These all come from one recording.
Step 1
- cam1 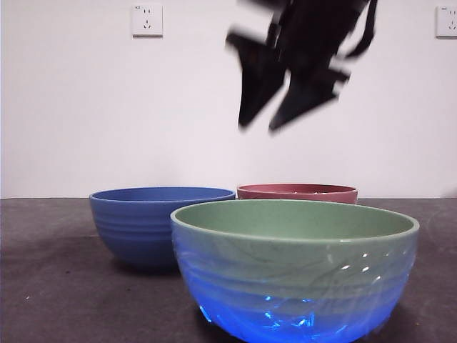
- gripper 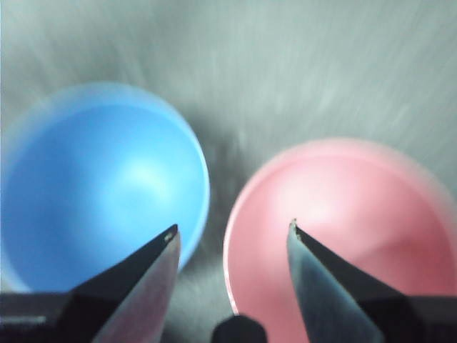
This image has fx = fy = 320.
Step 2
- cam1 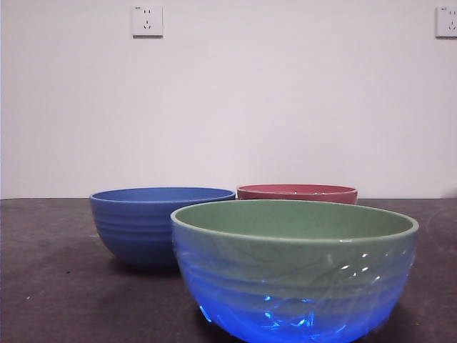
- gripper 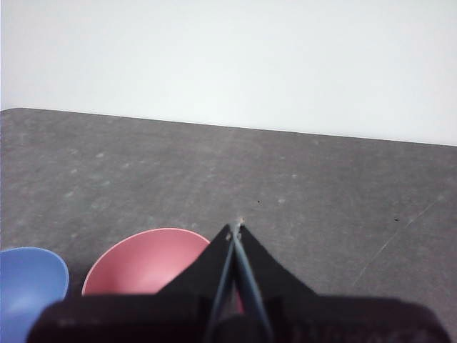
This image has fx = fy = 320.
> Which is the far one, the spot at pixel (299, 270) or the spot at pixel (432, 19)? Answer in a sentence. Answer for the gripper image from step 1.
I think the spot at pixel (432, 19).
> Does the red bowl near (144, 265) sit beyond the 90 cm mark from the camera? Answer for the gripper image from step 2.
No
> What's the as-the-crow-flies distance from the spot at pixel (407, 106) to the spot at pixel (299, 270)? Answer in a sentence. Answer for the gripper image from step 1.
It comes to 24.0 cm.
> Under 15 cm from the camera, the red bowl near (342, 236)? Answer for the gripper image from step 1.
No
